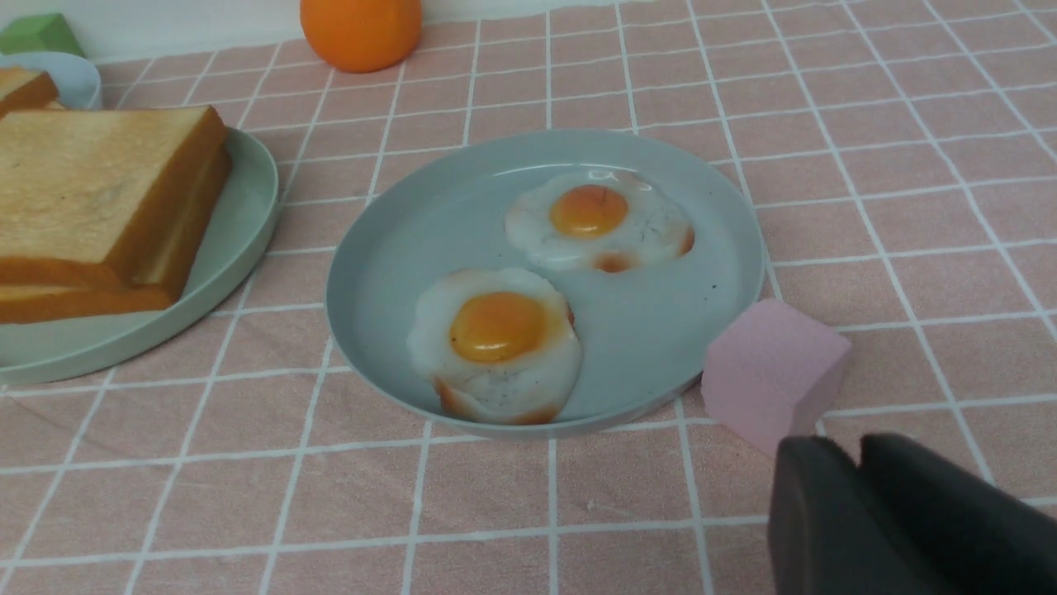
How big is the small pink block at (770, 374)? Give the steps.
Actual size ≈ 4.6 cm
Opposite edges: (734, 430), (808, 317)
Size in pixels = √((808 − 734)² + (430 − 317)²) = 135 px
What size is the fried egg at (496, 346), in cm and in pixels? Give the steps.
Actual size ≈ 7.1 cm
Opposite edges: (407, 346), (580, 346)
Size in pixels = 580 − 407 = 173 px
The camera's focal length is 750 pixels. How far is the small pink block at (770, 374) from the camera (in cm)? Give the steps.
Distance = focal length × actual size ÷ size in pixels = 750 × 4.6 ÷ 135 = 25.6 cm
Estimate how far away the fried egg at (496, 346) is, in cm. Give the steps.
Distance = focal length × actual size ÷ size in pixels = 750 × 7.1 ÷ 173 = 30.8 cm
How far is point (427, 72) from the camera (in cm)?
48.5
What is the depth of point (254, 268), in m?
0.365
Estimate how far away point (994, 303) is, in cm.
29.6
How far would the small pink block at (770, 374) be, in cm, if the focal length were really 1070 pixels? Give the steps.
Distance = focal length × actual size ÷ size in pixels = 1070 × 4.6 ÷ 135 = 36.5 cm
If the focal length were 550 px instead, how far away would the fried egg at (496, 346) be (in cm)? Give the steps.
Distance = focal length × actual size ÷ size in pixels = 550 × 7.1 ÷ 173 = 22.6 cm
